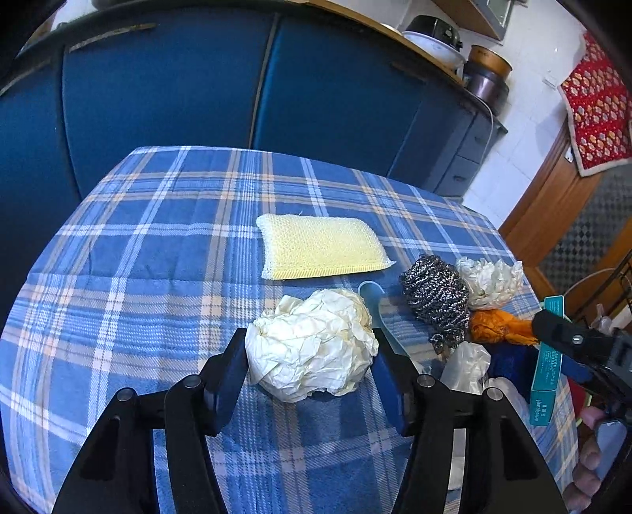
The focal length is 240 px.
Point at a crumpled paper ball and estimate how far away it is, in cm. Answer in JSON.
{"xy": [312, 344], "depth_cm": 9.2}
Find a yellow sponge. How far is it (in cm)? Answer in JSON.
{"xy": [322, 245], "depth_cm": 15.9}
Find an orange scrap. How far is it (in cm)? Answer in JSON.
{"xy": [500, 326], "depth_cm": 14.5}
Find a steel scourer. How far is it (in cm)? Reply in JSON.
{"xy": [435, 295], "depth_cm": 14.0}
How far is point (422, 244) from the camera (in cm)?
22.6
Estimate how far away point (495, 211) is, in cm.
103.3
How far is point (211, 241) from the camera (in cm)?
16.5
